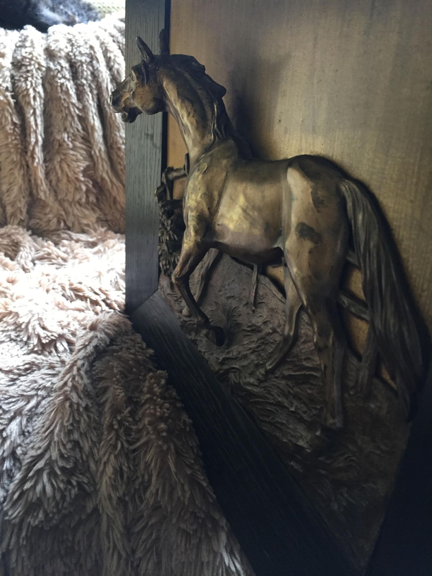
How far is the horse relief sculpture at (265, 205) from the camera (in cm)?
34.5
